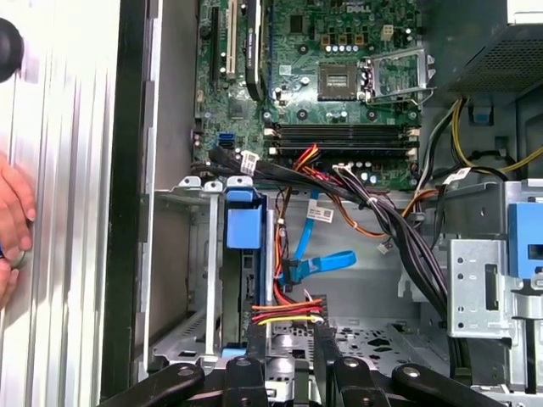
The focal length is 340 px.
Operator: Find the depth of pixel (484, 104).
Robot: 35.9 centimetres.
Operator: How far is pixel (154, 141) from me, looking through this camera?
Robot: 22.1 centimetres.
Operator: For this image, determine the depth of pixel (119, 194).
Robot: 21.4 centimetres.
Operator: Give me the range from the camera to pixel (334, 369).
Robot: 10.9 centimetres.
Operator: How far are pixel (40, 166) and pixel (484, 104) from each other?
Robot: 51.9 centimetres.
Operator: Estimate the true distance between pixel (120, 348) and pixel (334, 369).
Robot: 15.5 centimetres.
Operator: I want to know how far pixel (154, 141) is from pixel (45, 204).
Robot: 26.9 centimetres.
Operator: I want to know how far pixel (40, 166) is from the camera.
Robot: 40.9 centimetres.
